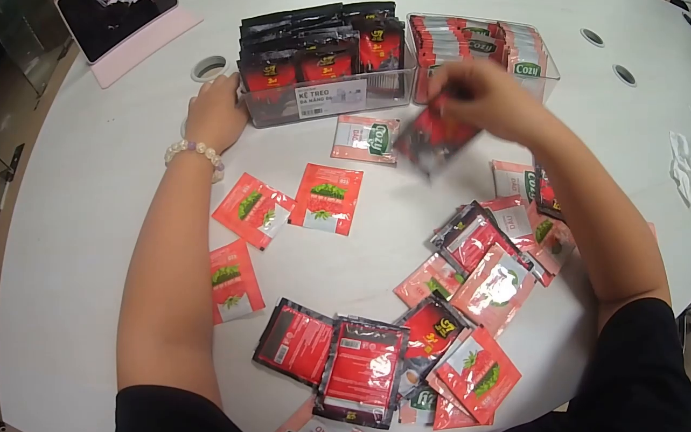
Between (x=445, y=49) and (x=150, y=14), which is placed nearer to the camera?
(x=445, y=49)

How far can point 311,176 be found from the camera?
1.191 ft

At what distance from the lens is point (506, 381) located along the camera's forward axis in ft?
0.838

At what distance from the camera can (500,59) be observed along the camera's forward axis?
0.382m

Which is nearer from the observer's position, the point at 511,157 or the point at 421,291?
the point at 421,291

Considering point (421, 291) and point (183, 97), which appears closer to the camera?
point (421, 291)

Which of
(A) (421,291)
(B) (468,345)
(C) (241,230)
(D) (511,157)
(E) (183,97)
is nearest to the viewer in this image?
(B) (468,345)

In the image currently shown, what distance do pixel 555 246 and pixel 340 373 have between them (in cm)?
25.8

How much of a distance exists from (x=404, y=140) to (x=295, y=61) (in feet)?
0.474

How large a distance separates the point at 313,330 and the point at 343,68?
10.80 inches

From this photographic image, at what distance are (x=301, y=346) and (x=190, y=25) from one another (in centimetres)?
60.0

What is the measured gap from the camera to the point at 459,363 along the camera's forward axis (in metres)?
0.258

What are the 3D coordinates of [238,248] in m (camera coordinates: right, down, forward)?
(-0.107, 0.035, 0.322)

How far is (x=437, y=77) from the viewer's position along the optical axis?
29.3cm

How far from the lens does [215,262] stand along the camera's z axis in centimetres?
31.7

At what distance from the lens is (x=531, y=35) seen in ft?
1.209

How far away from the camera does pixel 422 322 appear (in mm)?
288

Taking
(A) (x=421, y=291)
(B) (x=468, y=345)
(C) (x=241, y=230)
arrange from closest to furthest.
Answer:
(B) (x=468, y=345), (A) (x=421, y=291), (C) (x=241, y=230)

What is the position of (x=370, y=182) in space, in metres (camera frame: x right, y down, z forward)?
(0.028, -0.037, 0.361)

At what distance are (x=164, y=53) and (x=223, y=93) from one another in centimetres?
26.2

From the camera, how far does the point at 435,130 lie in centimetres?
32.2

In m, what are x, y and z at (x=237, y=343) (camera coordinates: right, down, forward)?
(-0.100, 0.123, 0.287)

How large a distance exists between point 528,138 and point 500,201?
0.324ft
